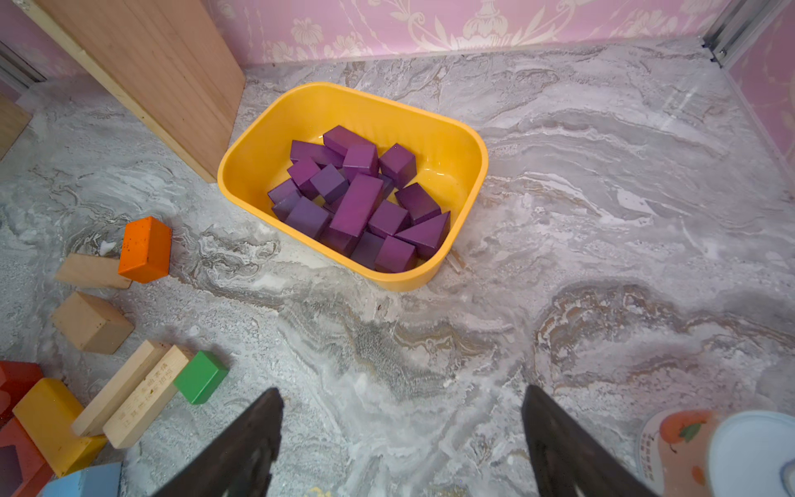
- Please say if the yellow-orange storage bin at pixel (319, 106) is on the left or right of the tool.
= left
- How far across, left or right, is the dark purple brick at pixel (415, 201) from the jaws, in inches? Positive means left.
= -0.6
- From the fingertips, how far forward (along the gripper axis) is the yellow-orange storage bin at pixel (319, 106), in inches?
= 12.0
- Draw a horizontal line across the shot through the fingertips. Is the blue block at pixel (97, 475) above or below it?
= below
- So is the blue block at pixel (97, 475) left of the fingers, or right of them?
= left
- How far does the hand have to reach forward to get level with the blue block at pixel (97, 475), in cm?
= 5.5
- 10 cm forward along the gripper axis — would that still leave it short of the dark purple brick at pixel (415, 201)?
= yes
